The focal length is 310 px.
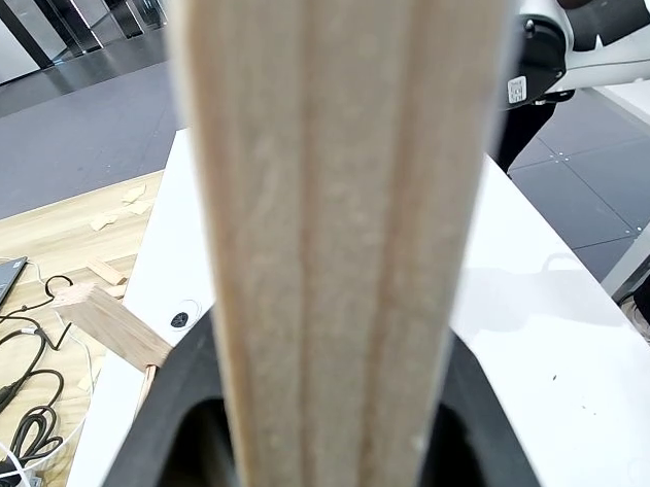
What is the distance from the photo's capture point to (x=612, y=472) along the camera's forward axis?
0.283 m

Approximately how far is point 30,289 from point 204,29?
901mm

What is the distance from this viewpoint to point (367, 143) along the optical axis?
0.139 feet

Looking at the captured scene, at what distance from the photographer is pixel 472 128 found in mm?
42

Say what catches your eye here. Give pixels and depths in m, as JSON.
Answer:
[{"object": "wooden bar", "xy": [326, 204], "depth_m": 0.045}, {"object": "white table", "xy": [541, 339], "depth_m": 0.377}]

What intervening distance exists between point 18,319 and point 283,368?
0.845 metres

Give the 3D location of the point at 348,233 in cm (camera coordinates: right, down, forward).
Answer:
(0.4, -0.2, 4.6)

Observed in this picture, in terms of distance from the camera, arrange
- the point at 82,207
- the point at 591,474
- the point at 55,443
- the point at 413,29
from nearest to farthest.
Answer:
1. the point at 413,29
2. the point at 591,474
3. the point at 55,443
4. the point at 82,207

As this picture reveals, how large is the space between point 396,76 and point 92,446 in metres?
0.571

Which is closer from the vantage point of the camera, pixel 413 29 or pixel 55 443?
pixel 413 29

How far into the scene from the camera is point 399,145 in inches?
1.67

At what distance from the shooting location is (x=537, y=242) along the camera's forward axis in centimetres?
46.3

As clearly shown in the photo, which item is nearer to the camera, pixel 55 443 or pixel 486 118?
pixel 486 118

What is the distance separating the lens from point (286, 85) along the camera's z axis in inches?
1.58

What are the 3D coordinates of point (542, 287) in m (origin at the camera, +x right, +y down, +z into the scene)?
(0.290, 0.060, 0.418)

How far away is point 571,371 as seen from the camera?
34.7 centimetres

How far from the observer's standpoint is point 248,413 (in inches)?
2.16

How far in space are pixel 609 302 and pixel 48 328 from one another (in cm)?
90.0
